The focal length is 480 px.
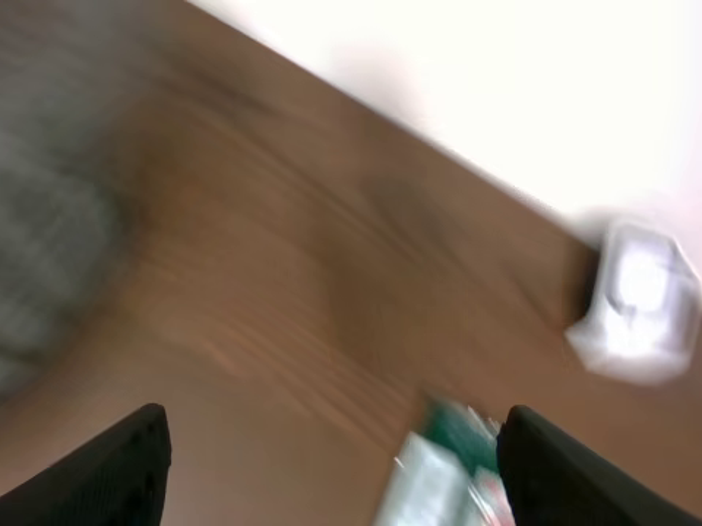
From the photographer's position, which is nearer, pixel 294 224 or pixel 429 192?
pixel 294 224

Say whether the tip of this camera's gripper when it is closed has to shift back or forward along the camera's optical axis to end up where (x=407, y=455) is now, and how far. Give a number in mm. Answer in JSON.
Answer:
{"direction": "forward", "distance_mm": 351}

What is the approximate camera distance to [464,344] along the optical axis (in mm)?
505

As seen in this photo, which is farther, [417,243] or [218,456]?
[417,243]

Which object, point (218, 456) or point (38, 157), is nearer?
point (218, 456)

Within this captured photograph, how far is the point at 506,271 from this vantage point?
551mm

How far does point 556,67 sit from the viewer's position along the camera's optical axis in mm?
437

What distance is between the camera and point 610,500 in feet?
0.201

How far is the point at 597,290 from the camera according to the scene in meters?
0.498

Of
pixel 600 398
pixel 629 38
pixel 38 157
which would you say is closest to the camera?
pixel 629 38

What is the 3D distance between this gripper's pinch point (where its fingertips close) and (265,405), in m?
0.359

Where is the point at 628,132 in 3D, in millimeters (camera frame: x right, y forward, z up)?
(261, 456, 124)

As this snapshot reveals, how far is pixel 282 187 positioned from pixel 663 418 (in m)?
0.489

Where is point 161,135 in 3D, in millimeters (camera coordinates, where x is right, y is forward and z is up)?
(-205, 504, 138)

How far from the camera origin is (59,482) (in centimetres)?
6.2

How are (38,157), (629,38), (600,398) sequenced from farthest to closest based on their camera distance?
(600,398) → (38,157) → (629,38)

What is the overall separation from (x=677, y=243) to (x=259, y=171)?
46.9cm

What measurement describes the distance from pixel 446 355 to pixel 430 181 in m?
0.206

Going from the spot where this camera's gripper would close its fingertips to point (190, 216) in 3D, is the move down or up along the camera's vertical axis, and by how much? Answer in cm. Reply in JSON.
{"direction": "up", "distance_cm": 8.1}

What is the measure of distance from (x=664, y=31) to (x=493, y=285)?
27.6 centimetres

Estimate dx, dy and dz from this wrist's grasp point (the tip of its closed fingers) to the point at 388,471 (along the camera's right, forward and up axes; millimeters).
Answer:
(39, 344, -158)

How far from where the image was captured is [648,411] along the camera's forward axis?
20.92 inches

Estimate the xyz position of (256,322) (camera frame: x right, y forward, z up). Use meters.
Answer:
(-0.092, 0.458, -0.057)

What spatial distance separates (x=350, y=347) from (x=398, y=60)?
30.3 centimetres

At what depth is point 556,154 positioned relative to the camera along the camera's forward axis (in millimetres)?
514

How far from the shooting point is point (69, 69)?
1.627 feet

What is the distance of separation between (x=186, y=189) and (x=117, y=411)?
0.226 m
